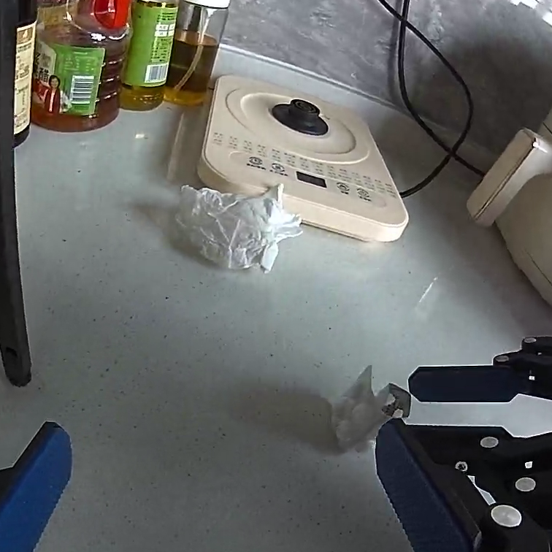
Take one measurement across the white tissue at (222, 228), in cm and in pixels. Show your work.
Physical size ≈ 7.8 cm
Endpoints: (180, 228), (301, 228)
Size in the image = 301 - 180 = 121 px
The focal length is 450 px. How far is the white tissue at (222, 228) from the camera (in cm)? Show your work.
Depth = focal length · physical size / size in the image = 450 · 7.8 / 121 = 29.0 cm
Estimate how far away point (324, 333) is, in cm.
26.5
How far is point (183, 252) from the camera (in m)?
0.278
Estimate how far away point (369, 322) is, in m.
0.282
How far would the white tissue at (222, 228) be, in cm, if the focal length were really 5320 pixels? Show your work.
Depth = focal length · physical size / size in the image = 5320 · 7.8 / 121 = 342.9 cm
